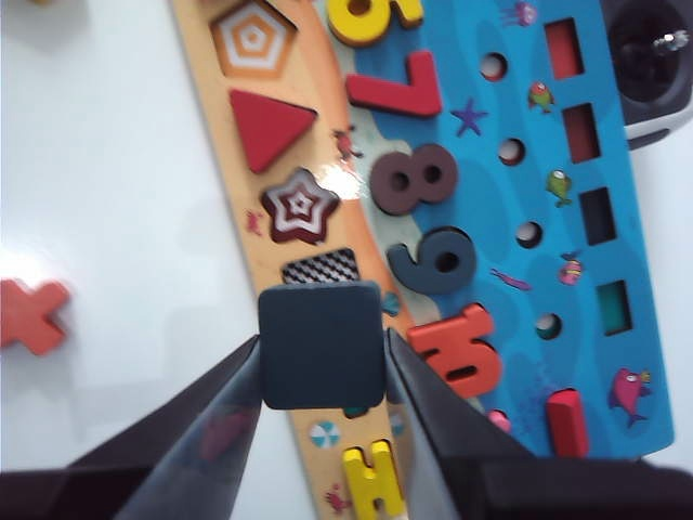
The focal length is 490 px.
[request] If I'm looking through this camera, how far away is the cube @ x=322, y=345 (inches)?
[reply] 4.8 in
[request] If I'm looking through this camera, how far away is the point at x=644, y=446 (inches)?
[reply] 9.1 in
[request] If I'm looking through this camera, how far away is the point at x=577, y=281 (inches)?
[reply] 8.7 in
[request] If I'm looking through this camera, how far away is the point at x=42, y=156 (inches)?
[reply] 7.5 in
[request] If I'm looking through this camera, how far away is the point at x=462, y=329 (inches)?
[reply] 8.4 in
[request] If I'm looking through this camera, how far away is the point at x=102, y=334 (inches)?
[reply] 7.8 in
